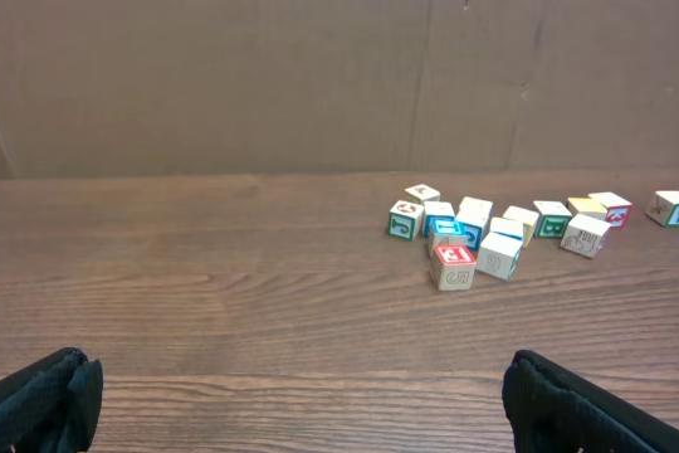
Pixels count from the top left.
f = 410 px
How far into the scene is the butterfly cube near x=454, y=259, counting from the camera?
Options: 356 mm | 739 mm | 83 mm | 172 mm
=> 356 mm
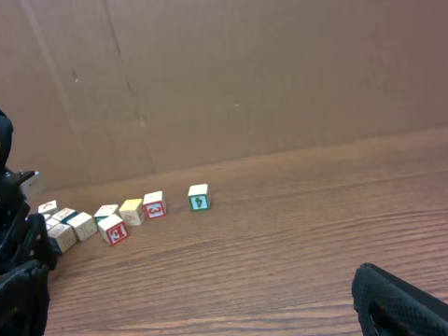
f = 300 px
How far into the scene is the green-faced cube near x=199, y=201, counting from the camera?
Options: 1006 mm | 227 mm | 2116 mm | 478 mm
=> 478 mm
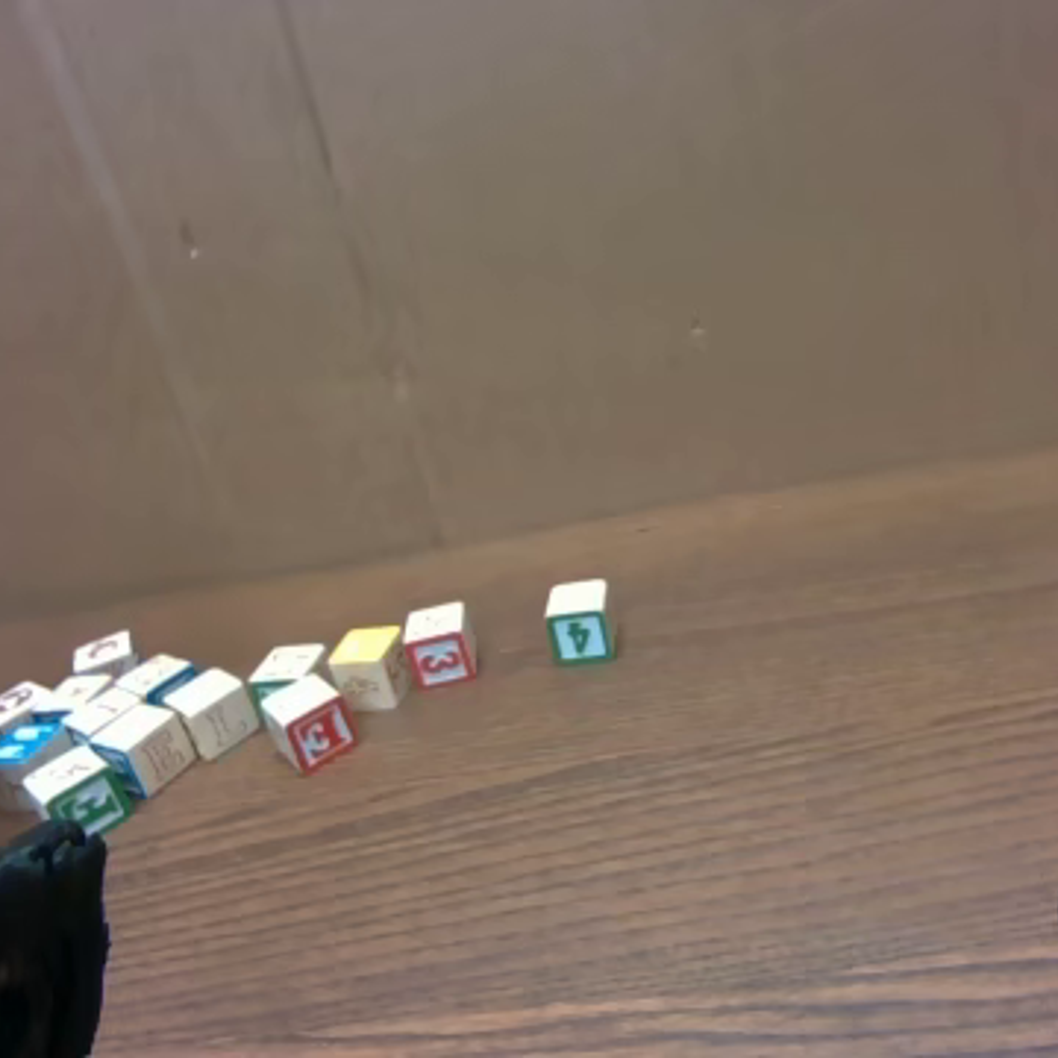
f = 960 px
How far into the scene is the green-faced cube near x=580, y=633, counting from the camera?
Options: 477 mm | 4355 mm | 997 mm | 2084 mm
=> 477 mm
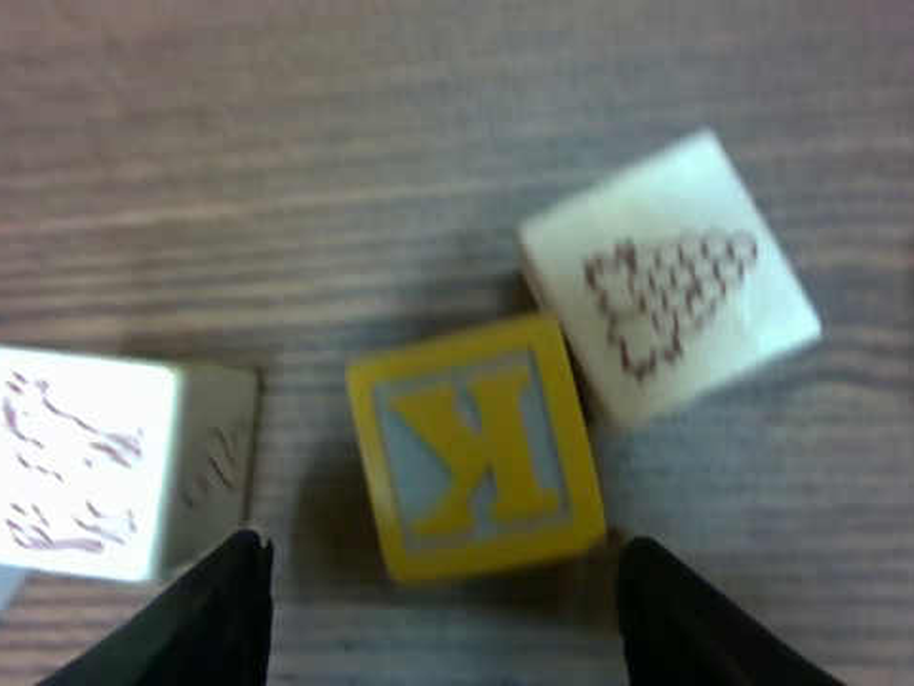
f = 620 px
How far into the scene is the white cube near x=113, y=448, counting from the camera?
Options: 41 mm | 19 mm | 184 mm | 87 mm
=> 87 mm
